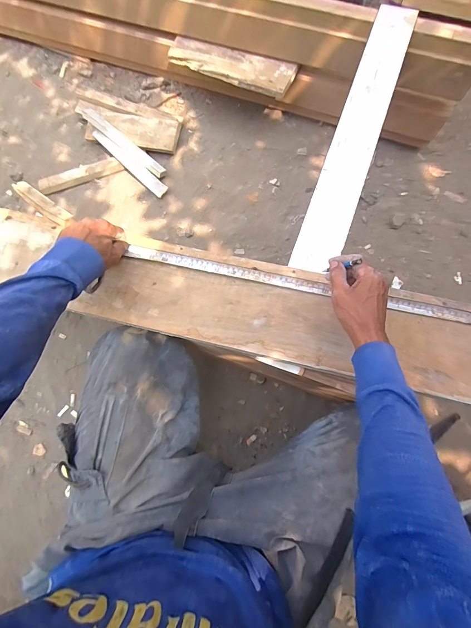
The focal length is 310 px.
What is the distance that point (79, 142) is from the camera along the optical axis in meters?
0.988

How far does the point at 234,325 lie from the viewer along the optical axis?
0.552m

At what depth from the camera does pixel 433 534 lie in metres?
0.288

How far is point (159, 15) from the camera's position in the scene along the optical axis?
837 millimetres

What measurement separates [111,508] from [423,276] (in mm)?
926

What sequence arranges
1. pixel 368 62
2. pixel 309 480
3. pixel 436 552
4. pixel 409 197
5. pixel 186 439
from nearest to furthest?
pixel 436 552, pixel 309 480, pixel 186 439, pixel 368 62, pixel 409 197

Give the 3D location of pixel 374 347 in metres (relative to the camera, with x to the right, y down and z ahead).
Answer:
(0.182, 0.044, 0.405)

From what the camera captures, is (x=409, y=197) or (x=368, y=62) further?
(x=409, y=197)

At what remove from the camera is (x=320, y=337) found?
1.791 ft

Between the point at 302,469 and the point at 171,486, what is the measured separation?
0.719ft

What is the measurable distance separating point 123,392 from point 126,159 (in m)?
0.745

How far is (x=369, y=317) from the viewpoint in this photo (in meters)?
0.426

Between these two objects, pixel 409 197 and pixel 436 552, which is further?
pixel 409 197

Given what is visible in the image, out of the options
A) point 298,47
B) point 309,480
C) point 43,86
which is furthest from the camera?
point 43,86

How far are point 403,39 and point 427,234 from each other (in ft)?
1.553

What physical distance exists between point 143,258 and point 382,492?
1.685 feet

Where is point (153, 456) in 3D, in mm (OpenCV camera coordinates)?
(-137, 238, 519)

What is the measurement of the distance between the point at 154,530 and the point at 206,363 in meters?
0.424

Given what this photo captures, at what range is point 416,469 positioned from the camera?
12.84 inches

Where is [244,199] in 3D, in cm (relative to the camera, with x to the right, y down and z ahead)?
(2.6, -35.1, 95.0)

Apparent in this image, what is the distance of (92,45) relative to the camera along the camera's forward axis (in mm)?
983

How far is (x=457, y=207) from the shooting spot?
0.918 meters

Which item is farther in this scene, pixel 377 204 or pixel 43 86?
pixel 43 86
